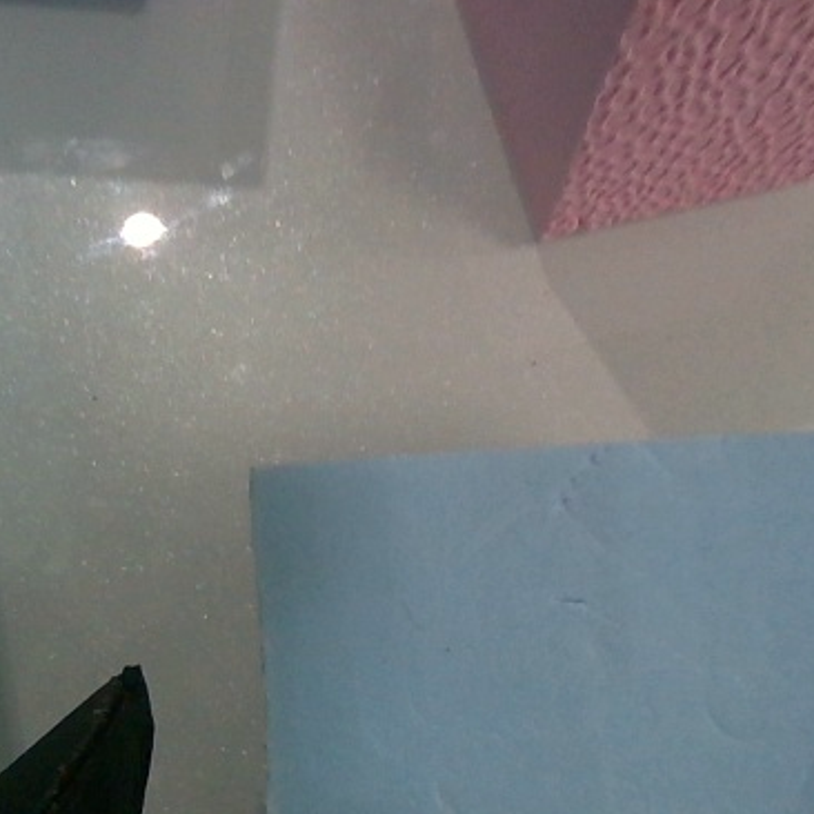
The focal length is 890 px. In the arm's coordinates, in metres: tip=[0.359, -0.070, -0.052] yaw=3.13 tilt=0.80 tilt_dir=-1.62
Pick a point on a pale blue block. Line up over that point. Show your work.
Pale blue block: pixel (599, 703)
Spot straight below the gripper: (485, 660)
Error right in the picture ≈ 0.005 m
Error up in the picture ≈ -0.005 m
Picture right, in the arm's axes = (cos(yaw), sin(yaw)) = (cos(3.13), sin(3.13)) = (-1.000, 0.012)
Picture up, in the arm's axes = (-sin(yaw), cos(yaw)) = (-0.012, -1.000)
Move = error right × picture right + error up × picture up = 0.005 × (-1.000, 0.012) + (-0.005) × (-0.012, -1.000) = (-0.005, 0.005) m
Target = tip + move = (0.359, -0.070) + (-0.005, 0.005) = (0.354, -0.065) m
Length of the move = √((-0.005)² + 0.005²) = 0.007 m
Lined up before the move (within 0.02 m)? 0.007 < 0.02, so yes
